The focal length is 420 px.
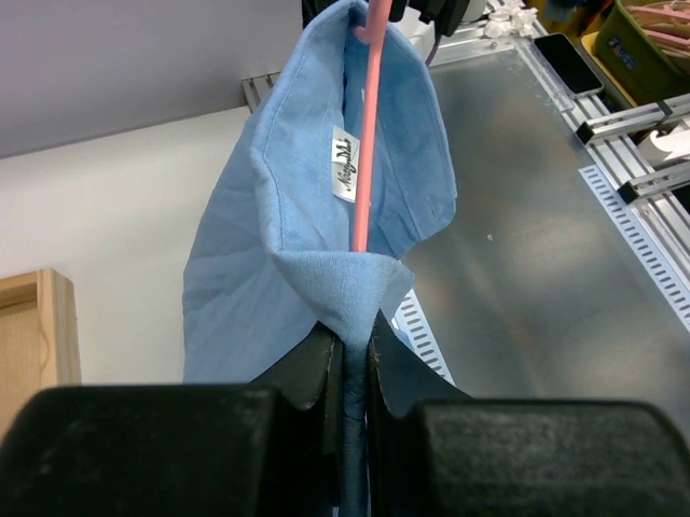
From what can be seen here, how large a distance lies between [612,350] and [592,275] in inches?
4.32

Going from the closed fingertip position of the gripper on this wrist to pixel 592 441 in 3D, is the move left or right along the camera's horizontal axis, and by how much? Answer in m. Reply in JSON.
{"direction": "right", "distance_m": 0.017}

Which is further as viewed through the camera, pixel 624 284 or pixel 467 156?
pixel 467 156

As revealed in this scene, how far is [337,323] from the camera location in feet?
0.351

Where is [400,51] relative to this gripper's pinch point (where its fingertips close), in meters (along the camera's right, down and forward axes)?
(0.020, -0.107, 0.028)

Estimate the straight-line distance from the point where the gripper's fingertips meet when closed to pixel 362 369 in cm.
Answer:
4.5

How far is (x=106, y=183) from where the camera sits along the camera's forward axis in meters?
0.616

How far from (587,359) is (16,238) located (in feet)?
2.577

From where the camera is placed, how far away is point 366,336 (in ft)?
0.351

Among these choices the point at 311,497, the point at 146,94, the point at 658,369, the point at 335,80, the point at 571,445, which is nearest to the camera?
the point at 571,445

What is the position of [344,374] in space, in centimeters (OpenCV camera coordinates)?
(-0.2, 2.9, 10.5)

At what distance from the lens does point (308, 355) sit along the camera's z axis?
3.79 inches

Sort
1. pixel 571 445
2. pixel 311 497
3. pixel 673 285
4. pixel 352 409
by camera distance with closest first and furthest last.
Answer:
pixel 571 445, pixel 311 497, pixel 352 409, pixel 673 285

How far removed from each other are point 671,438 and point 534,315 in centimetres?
58.9

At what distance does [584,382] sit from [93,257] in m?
0.670

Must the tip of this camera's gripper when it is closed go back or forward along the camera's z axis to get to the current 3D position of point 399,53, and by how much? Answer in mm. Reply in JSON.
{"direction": "forward", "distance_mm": 29}

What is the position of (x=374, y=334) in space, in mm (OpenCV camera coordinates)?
(6, 20, 110)

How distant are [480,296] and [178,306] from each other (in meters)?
0.404

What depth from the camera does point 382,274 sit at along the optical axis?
109 millimetres

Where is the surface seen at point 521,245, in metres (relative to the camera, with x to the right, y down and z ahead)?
(0.251, -0.021, 0.618)

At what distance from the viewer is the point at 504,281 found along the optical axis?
23.26 inches

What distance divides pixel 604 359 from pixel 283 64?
0.667 m

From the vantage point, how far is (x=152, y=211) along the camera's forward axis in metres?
0.601

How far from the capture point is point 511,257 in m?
0.607

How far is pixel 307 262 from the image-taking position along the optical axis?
0.104 m

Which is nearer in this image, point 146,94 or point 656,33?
point 146,94

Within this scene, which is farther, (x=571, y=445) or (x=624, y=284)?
(x=624, y=284)
